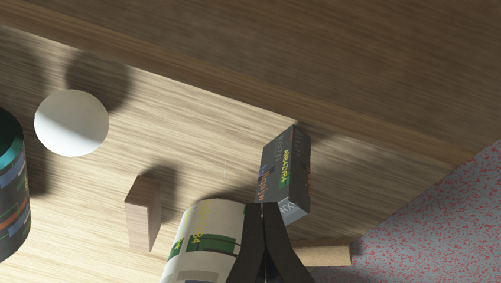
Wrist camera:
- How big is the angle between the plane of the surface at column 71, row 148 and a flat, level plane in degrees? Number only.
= 23
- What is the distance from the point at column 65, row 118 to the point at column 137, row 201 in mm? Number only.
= 80
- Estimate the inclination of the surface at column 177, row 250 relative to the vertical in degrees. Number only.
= 1
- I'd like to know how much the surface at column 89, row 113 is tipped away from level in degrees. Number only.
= 78
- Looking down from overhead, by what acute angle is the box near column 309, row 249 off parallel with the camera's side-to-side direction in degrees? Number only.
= 15
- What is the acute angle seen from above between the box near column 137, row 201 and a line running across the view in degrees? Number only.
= 81
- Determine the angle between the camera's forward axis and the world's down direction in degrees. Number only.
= 41
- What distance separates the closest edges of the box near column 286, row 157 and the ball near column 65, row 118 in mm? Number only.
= 95
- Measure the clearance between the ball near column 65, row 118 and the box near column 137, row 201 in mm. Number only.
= 45
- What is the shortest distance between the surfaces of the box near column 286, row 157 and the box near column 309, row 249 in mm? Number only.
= 90
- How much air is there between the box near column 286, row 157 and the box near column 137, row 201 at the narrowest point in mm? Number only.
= 87
